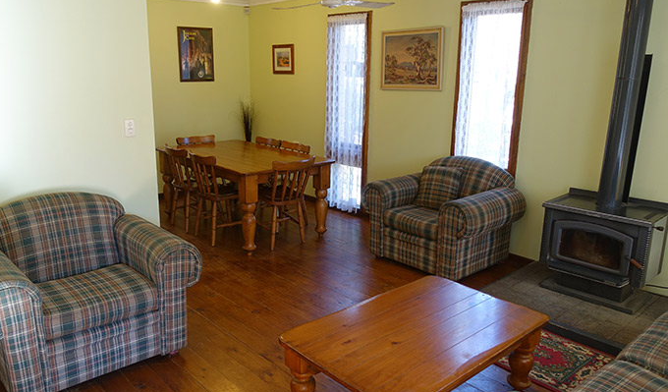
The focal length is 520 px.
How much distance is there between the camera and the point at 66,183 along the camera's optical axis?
3109 millimetres

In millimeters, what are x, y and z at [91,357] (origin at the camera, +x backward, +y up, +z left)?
(-2536, -803, 1207)

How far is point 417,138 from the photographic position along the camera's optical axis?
509 centimetres

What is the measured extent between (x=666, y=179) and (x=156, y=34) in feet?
17.7

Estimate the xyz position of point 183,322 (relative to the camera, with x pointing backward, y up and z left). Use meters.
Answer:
(-2.84, -0.70, 0.84)

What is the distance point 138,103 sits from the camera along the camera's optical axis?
332 centimetres

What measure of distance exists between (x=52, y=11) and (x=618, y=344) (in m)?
3.78

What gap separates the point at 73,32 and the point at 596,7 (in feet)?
11.5

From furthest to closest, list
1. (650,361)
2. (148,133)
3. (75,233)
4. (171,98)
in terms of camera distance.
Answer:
(171,98) → (148,133) → (75,233) → (650,361)

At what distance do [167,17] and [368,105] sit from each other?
9.02 ft

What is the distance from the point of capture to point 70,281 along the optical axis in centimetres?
272

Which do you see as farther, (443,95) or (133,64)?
(443,95)

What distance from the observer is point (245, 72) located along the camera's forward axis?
278 inches

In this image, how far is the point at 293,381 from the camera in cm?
232

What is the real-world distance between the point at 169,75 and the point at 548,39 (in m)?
4.36

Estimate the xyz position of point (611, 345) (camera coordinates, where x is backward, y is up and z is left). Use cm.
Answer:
(-303, -87, -161)

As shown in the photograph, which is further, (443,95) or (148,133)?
(443,95)

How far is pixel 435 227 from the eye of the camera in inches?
157

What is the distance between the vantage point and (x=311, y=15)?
597 centimetres

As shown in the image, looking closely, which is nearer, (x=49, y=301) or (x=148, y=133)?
(x=49, y=301)

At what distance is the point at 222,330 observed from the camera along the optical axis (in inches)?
126

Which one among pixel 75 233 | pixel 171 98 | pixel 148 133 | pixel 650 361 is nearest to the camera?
pixel 650 361

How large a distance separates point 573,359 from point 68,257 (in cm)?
290
